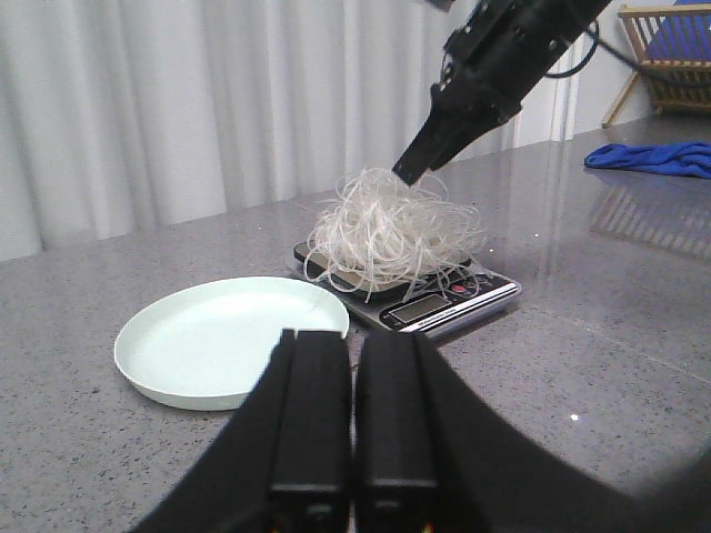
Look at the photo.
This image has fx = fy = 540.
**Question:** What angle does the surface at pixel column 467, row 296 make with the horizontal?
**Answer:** ~4°.

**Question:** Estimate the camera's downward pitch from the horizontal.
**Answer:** ~24°.

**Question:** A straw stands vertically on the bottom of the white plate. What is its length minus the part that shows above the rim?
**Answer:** ~1.8cm.

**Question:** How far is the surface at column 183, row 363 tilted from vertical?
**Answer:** ~88°.

